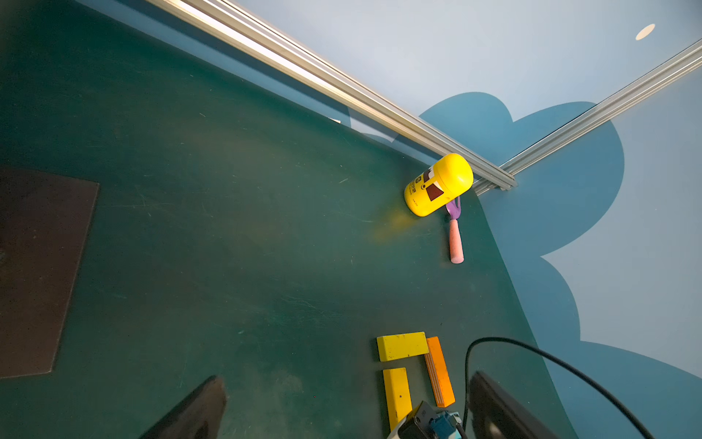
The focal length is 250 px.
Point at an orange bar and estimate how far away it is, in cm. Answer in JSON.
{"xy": [442, 387], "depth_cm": 34.5}
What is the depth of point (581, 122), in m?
0.566
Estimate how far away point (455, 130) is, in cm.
53.8
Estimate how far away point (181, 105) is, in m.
0.282
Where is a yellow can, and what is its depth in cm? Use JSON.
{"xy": [444, 180], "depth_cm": 42.0}
